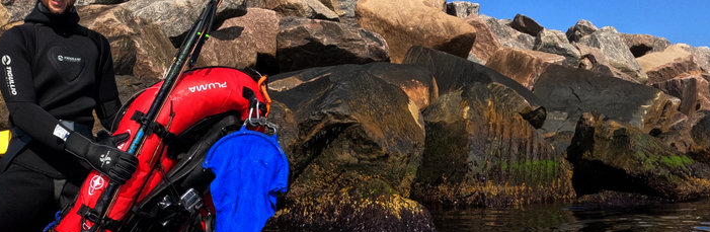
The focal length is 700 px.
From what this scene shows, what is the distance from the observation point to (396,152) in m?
7.57

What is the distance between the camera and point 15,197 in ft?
14.6

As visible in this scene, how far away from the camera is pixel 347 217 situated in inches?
256

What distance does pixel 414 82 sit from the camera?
12514 millimetres

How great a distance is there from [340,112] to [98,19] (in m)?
6.51

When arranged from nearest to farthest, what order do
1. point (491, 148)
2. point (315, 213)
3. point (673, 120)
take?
1. point (315, 213)
2. point (491, 148)
3. point (673, 120)

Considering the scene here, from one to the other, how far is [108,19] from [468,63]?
22.3 ft

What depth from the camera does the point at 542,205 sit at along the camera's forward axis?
969cm

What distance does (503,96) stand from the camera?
1190 cm

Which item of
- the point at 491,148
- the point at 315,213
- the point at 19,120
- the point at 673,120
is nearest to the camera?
the point at 19,120

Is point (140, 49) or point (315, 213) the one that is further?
point (140, 49)

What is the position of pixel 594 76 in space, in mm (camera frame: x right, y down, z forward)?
(5954, -984, 17131)

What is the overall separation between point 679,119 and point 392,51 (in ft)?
27.8

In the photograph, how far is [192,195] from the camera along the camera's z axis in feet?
15.1

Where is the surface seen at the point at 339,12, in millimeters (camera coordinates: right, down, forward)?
(-476, -3302, 22364)

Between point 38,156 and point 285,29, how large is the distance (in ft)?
31.8

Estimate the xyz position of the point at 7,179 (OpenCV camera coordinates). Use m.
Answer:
(-2.17, 0.40, 4.49)

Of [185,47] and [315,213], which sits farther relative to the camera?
[315,213]

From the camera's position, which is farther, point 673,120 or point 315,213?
point 673,120

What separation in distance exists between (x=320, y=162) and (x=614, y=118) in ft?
34.7

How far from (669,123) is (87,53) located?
1602 cm

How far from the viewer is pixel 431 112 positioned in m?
10.4

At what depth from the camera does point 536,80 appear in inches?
682
